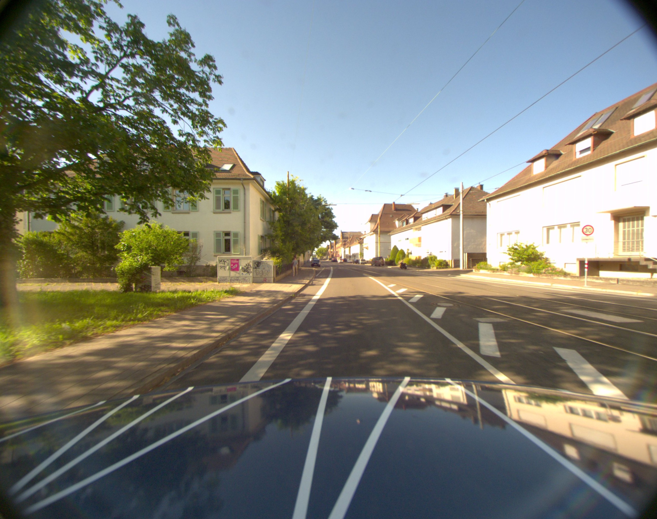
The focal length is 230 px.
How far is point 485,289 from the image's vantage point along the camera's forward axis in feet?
34.7

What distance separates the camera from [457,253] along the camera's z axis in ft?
99.8

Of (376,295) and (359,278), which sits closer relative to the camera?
(376,295)

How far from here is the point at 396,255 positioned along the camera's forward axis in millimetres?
44234

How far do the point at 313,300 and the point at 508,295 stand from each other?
7.63m

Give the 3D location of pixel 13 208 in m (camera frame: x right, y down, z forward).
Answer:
(-7.78, -1.31, 5.67)

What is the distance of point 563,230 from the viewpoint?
17.1 meters

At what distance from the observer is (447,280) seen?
14487mm

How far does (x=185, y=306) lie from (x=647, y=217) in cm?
2260

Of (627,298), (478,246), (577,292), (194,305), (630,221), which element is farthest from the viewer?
(478,246)

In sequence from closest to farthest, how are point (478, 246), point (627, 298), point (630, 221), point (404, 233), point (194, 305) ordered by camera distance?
point (194, 305) < point (627, 298) < point (630, 221) < point (478, 246) < point (404, 233)

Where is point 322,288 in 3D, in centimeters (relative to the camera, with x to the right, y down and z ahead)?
(-42, 150, 1314)

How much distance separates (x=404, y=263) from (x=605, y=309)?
27.0 metres

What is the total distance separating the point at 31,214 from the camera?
5771 mm

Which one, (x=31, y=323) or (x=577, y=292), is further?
(x=577, y=292)

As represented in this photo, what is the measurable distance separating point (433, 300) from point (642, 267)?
47.4ft

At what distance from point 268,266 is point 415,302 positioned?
28.8 ft

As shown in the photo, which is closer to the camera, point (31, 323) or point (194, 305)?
point (31, 323)

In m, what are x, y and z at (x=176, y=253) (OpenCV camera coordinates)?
(-6.30, -0.35, 9.50)

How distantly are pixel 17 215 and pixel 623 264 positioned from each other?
86.1ft

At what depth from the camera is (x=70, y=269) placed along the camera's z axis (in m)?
14.2

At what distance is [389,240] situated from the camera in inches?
2403

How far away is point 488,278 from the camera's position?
17.0m
